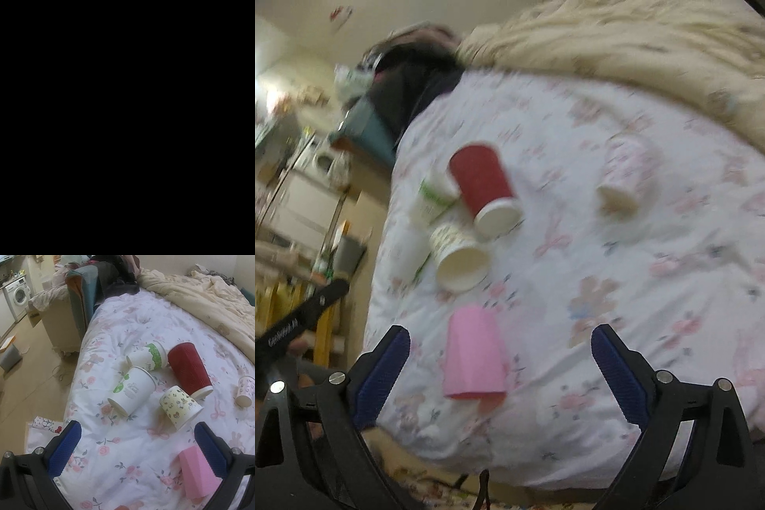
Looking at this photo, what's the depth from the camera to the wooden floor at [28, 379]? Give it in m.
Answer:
0.908
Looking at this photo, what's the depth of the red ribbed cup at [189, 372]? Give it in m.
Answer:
0.269
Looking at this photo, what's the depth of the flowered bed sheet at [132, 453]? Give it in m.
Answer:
0.218
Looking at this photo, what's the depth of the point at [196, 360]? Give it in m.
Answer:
0.274
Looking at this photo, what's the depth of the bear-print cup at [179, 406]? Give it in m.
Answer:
0.218
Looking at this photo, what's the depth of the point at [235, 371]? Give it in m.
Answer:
0.347
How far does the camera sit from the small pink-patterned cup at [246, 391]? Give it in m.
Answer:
0.245
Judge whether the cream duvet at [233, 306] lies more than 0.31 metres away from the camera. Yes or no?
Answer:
Yes
